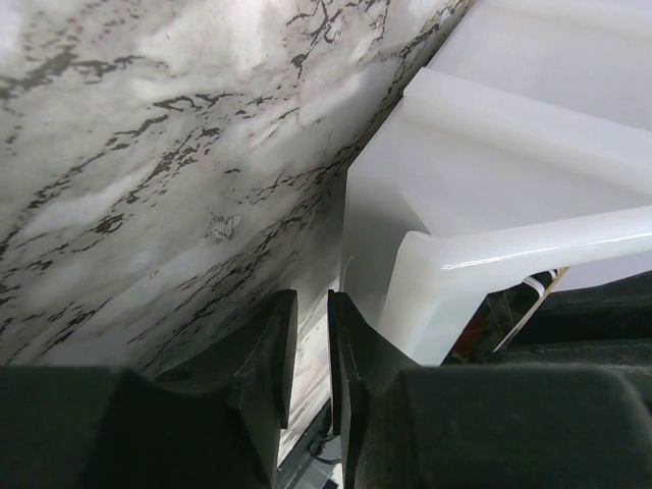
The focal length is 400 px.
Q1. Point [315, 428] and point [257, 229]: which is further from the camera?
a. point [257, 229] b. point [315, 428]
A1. b. point [315, 428]

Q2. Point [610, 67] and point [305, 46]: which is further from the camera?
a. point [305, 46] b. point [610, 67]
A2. b. point [610, 67]

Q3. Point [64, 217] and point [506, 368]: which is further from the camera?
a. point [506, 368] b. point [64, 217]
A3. b. point [64, 217]

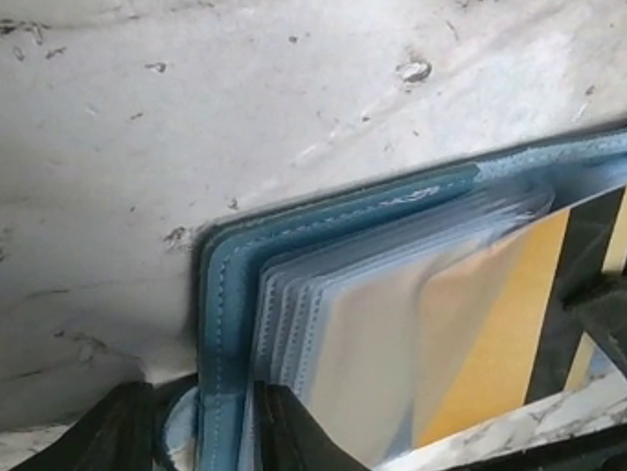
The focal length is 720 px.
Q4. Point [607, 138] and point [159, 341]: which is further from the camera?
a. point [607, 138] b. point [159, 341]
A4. a. point [607, 138]

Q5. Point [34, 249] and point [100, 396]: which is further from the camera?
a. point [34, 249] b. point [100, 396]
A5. b. point [100, 396]

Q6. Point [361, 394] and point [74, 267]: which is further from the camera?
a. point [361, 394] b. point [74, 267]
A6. a. point [361, 394]

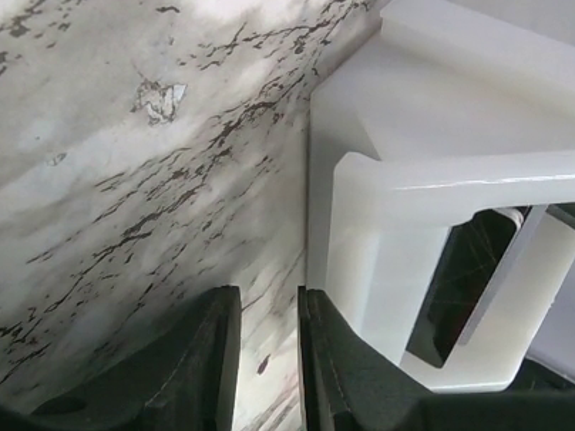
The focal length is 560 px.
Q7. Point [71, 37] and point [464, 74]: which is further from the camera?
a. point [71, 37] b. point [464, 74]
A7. b. point [464, 74]

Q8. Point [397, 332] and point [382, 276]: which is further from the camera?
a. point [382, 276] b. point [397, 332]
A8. b. point [397, 332]

